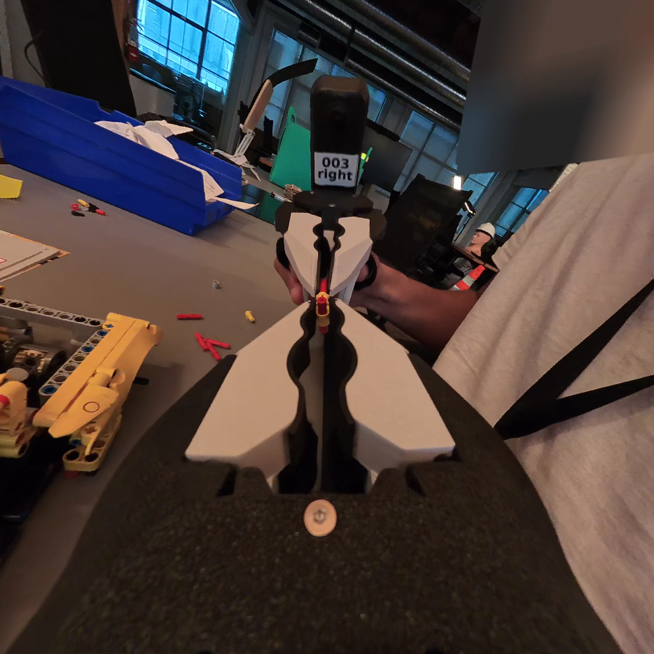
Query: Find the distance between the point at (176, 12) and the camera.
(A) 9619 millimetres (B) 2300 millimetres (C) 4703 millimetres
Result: (C)
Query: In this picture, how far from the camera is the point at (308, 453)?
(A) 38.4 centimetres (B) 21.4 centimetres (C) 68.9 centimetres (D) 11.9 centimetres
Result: (B)
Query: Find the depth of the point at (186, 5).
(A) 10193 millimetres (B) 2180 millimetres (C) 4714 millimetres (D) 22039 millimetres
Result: (C)
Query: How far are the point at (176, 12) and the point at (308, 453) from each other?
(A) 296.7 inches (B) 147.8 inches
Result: (A)
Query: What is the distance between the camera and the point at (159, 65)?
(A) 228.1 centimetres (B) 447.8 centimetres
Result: (B)
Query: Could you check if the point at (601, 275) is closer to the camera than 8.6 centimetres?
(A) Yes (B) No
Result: (B)
